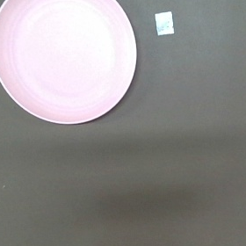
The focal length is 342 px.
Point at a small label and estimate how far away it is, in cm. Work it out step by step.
Position in the image: (163, 24)
Endpoints: (163, 13), (165, 35)
Size in pixels = sqrt((165 - 163)^2 + (35 - 13)^2) = 22 px
Physical size: about 3.0 cm
Depth = focal length * physical size / size in pixels = 342 * 3.0 / 22 = 46.6 cm
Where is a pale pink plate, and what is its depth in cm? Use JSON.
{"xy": [63, 49], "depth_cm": 48.5}
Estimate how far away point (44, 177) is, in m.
0.534
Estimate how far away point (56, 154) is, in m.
0.526
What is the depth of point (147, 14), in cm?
48.3
